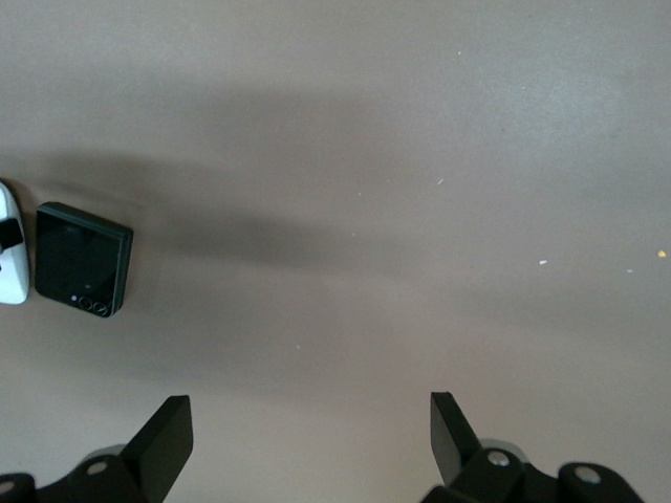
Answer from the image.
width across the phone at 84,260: 7.6 cm.
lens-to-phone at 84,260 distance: 33.0 cm.
